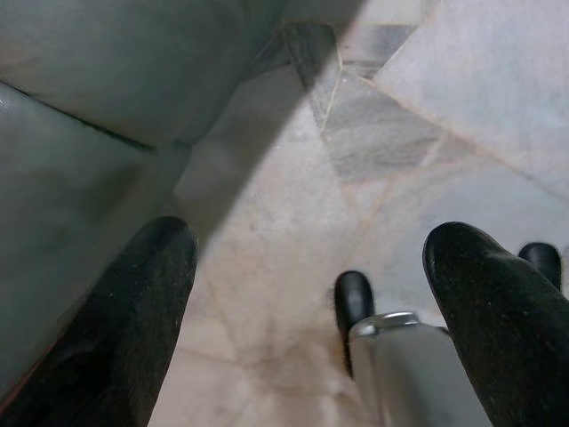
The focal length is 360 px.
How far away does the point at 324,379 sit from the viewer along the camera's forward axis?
2.143ft

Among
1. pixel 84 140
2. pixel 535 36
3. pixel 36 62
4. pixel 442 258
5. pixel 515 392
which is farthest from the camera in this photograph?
pixel 535 36

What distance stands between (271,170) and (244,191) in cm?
6.3

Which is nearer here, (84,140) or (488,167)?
(84,140)

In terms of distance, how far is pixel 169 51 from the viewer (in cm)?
27.9

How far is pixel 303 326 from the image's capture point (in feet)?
2.144

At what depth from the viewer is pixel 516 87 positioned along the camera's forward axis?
61.6 cm

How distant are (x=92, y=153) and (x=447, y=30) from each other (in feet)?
2.011

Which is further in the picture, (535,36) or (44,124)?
(535,36)

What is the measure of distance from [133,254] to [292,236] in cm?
57.5

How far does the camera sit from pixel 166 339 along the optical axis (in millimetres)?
81

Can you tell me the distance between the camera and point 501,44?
0.617 metres

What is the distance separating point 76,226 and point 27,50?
0.139 metres

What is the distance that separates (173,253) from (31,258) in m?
0.274

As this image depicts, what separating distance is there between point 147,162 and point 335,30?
0.460 m

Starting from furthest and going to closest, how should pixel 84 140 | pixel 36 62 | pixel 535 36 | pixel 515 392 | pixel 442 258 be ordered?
pixel 535 36, pixel 84 140, pixel 36 62, pixel 442 258, pixel 515 392

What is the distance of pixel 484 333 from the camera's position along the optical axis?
0.240 ft

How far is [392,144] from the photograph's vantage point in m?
0.633

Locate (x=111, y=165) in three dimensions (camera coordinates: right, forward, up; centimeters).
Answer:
(-14.6, 30.1, 4.0)

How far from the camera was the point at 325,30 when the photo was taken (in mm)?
641

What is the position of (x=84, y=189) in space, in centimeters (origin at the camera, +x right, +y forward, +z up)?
(-16.5, 29.2, 1.8)

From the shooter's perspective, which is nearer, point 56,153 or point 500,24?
point 56,153

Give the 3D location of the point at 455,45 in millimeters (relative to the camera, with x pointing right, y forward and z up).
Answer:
(292, 623, 289)
